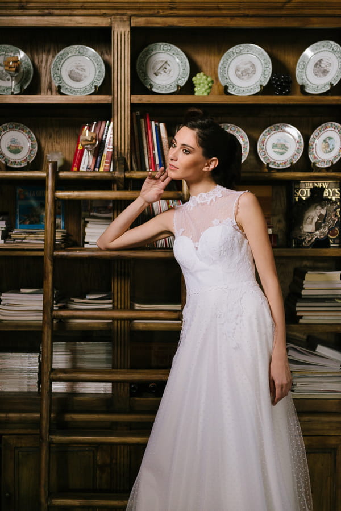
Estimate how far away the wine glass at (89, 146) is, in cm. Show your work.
Edges: (88, 126), (88, 170)
Real size ≈ 20.5 cm
Size in pixels = 170 − 126 = 44 px
Focal length ≈ 440 px
Depth = focal length × real size / size in pixels = 440 × 20.5 / 44 = 205.0 cm
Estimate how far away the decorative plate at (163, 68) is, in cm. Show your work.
Edges: (136, 68), (190, 68)
Real size ≈ 26.7 cm
Size in pixels = 190 − 136 = 54 px
Depth = focal length × real size / size in pixels = 440 × 26.7 / 54 = 217.6 cm
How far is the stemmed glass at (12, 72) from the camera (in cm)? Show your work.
Edges: (11, 51), (11, 94)
Real size ≈ 20.8 cm
Size in pixels = 94 − 51 = 43 px
Depth = focal length × real size / size in pixels = 440 × 20.8 / 43 = 212.8 cm
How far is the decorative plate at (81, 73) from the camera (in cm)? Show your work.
Edges: (50, 70), (105, 70)
Real size ≈ 26.8 cm
Size in pixels = 105 − 50 = 55 px
Depth = focal length × real size / size in pixels = 440 × 26.8 / 55 = 214.4 cm
